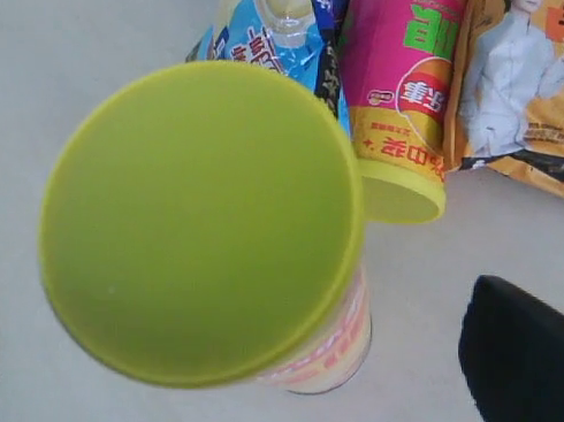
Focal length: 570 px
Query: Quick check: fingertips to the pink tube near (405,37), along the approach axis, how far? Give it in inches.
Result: 7.5in.
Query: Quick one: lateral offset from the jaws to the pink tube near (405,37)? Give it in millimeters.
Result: 90mm to the right.
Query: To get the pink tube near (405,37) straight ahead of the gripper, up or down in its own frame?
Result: Up.
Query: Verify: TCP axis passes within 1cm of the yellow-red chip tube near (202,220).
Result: Nope.
